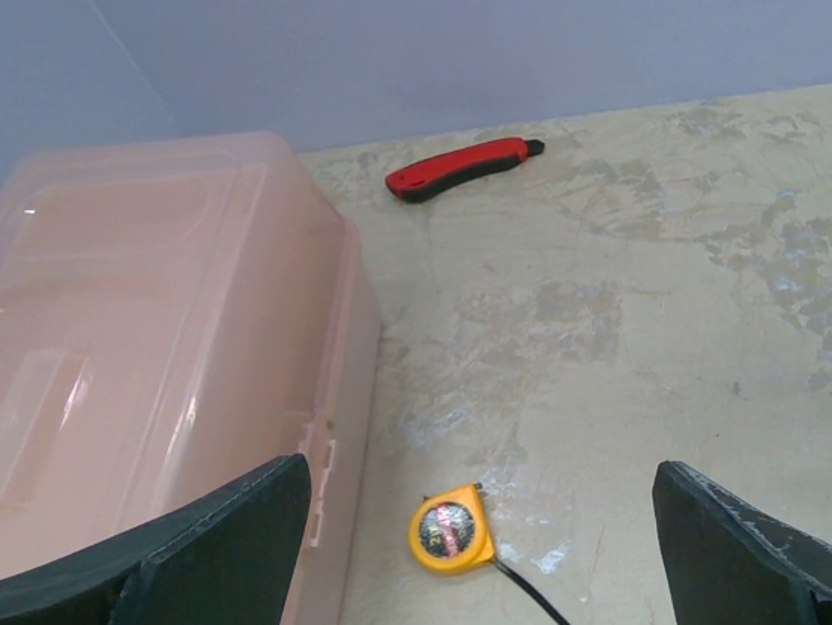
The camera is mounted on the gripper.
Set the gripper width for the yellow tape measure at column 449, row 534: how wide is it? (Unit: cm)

5.6 centimeters

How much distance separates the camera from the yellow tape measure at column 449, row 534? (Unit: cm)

45.4 centimeters from the camera.

